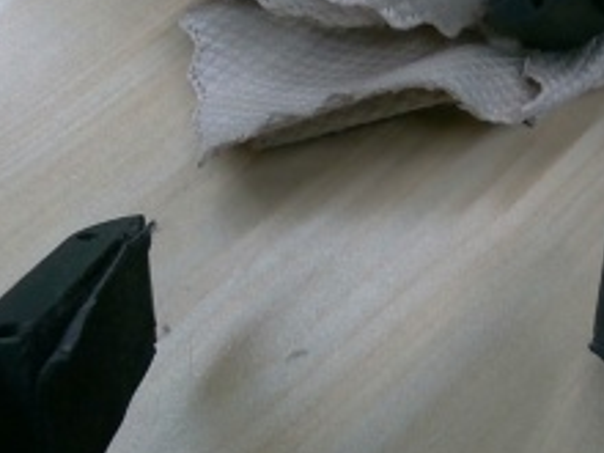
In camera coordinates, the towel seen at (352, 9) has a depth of 12.8 cm.
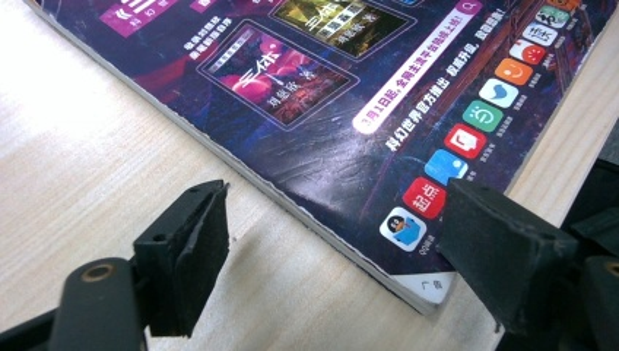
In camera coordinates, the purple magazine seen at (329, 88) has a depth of 13.6 cm.
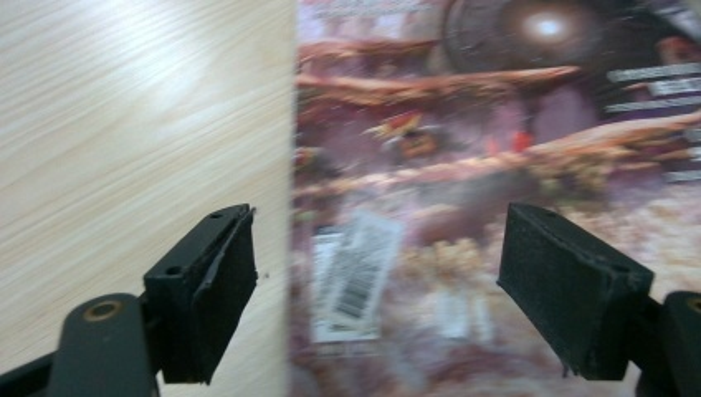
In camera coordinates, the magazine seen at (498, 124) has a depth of 14.4 cm.
